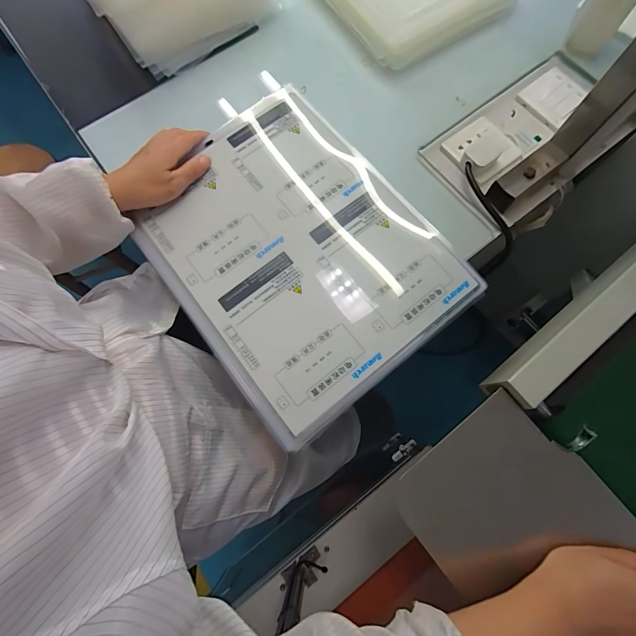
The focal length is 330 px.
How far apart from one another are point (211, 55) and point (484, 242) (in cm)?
54.4

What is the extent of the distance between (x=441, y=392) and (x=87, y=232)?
2.847ft

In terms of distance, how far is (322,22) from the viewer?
21.95 inches

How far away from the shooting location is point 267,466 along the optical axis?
452 mm

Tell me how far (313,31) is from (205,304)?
0.519 metres

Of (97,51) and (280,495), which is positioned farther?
(97,51)

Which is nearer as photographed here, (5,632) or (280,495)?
(5,632)

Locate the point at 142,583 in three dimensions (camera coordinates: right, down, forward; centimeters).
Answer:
(-8.9, 13.5, 17.0)

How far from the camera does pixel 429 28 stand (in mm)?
475

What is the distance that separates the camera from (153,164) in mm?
390

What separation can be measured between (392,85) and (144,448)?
600mm

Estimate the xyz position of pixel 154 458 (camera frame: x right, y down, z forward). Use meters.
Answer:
(-0.122, 0.106, 0.250)

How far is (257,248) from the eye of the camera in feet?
1.316

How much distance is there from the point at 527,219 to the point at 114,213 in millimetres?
564

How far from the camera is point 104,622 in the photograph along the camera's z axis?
0.154 metres

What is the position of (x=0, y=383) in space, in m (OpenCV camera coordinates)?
(-0.177, 0.036, 0.188)

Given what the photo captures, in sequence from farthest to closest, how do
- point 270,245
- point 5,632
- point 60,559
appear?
point 270,245 > point 60,559 > point 5,632

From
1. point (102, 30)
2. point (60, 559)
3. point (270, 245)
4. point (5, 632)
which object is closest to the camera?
point (5, 632)

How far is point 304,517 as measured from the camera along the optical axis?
0.961m

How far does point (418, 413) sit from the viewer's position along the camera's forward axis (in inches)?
35.76

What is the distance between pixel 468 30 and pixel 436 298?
0.471 meters

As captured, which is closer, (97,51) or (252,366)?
(252,366)

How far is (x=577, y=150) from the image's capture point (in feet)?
1.422
